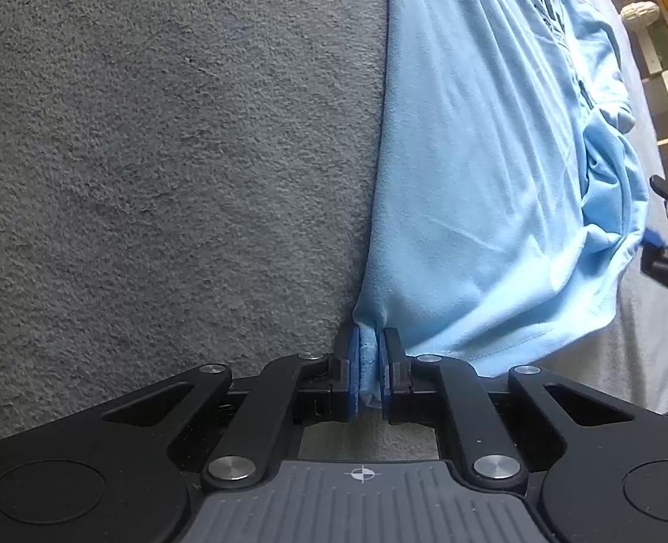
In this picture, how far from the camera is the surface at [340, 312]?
Close to 142 millimetres.

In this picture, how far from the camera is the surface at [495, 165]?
Close to 203 millimetres.

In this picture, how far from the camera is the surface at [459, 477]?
Close to 65 millimetres.

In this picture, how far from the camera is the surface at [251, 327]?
Close to 119 millimetres.

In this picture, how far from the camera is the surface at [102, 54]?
Close to 94 millimetres.

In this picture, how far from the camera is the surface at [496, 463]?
Close to 65 millimetres.

